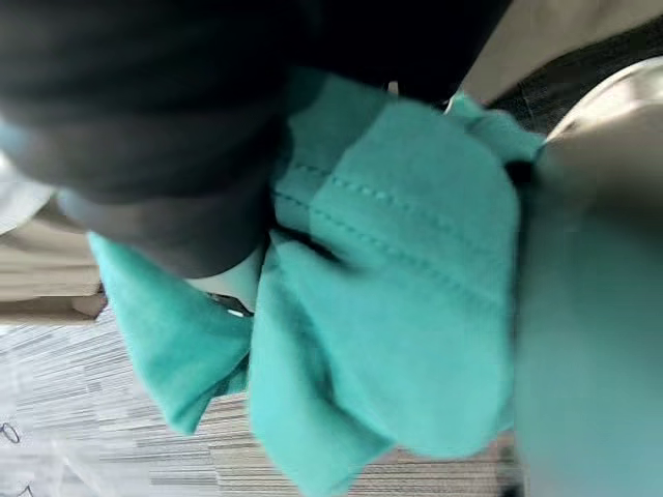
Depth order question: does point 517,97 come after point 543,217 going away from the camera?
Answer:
Yes
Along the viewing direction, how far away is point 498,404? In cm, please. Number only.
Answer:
7.7
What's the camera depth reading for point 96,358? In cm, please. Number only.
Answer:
92.2
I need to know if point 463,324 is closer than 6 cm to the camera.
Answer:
No
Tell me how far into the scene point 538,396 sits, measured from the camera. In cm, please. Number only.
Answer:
7.1
